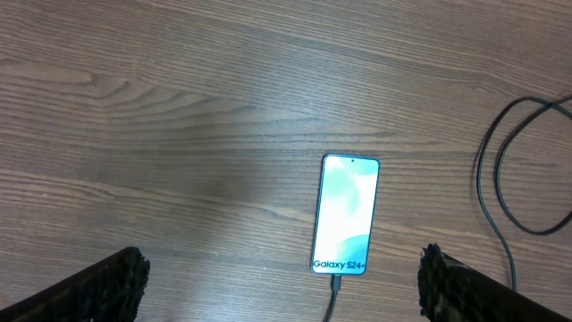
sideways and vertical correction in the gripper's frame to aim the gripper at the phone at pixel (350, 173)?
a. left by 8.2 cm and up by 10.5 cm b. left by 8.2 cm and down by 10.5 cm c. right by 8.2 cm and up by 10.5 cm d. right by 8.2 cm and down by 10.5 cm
d. right by 8.2 cm and down by 10.5 cm
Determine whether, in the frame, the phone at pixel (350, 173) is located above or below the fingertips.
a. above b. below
a. above
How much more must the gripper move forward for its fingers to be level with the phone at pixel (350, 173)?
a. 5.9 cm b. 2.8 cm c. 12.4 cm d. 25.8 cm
d. 25.8 cm
